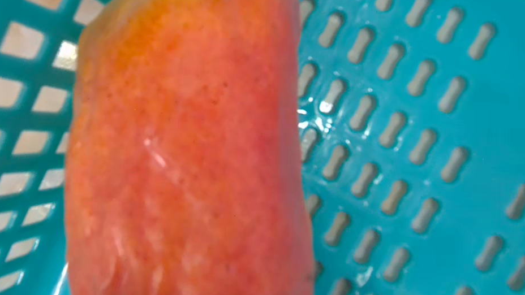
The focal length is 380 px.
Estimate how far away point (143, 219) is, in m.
0.069
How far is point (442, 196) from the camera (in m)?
0.119
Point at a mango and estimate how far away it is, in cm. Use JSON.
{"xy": [187, 224], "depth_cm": 6.9}
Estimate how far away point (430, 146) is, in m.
0.119
